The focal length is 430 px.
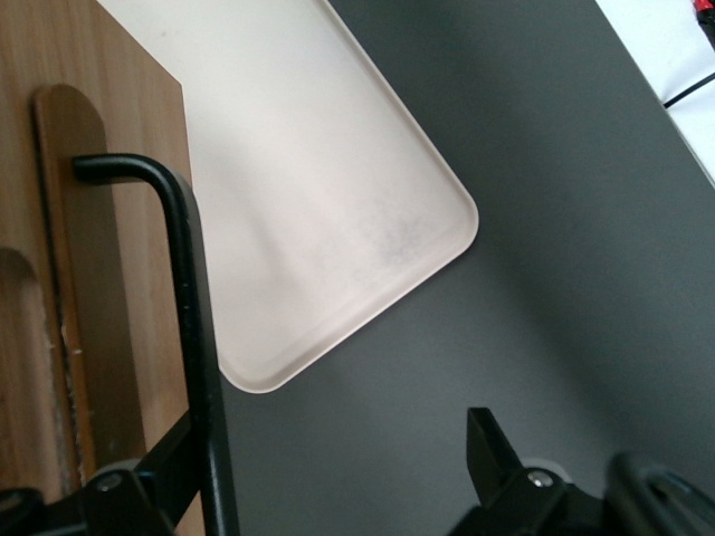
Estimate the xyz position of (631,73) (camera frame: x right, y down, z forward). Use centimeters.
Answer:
(23.4, -17.1, 37.2)

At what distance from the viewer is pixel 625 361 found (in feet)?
1.275

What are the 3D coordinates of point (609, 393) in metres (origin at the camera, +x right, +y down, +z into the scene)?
(0.225, 0.115, 0.391)

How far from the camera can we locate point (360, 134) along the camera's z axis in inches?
14.88

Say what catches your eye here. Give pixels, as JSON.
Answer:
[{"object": "black wire handle", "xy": [196, 335]}]

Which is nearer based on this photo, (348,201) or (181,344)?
(181,344)

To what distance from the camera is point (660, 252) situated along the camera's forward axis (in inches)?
15.04

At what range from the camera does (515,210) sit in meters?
0.381

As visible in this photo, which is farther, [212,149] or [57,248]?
[212,149]

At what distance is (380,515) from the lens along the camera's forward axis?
15.74 inches

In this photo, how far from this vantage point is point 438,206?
1.250ft

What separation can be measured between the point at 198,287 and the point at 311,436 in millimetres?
307

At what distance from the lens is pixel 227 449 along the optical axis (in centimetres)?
13.1

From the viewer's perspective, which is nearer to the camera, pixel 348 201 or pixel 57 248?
pixel 57 248

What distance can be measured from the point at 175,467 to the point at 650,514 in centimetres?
11.1

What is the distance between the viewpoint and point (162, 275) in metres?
0.184

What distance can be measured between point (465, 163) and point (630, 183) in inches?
5.83

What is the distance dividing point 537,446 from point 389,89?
1.141 ft
